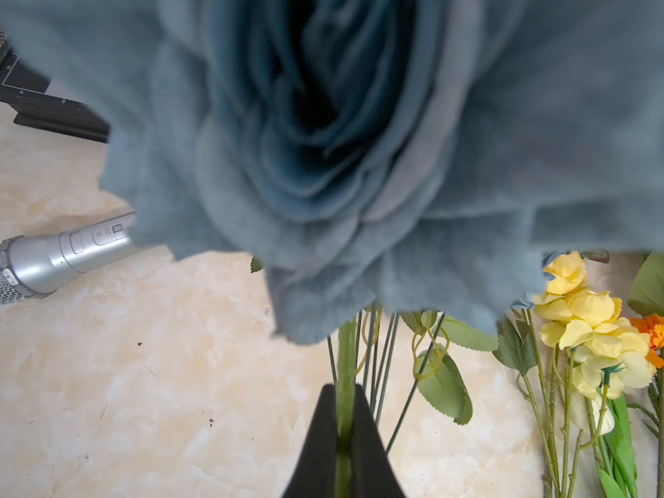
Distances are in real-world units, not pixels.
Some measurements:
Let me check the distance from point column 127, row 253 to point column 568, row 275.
around 37.3 cm
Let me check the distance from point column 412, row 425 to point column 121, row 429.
around 24.4 cm
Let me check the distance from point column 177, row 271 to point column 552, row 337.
around 34.1 cm
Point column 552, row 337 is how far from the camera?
around 23.4 cm
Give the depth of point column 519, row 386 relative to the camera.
around 25.3 cm
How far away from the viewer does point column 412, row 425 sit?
around 25.2 cm
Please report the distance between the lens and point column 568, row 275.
around 22.0 cm
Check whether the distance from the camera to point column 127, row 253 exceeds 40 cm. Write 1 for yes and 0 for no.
0
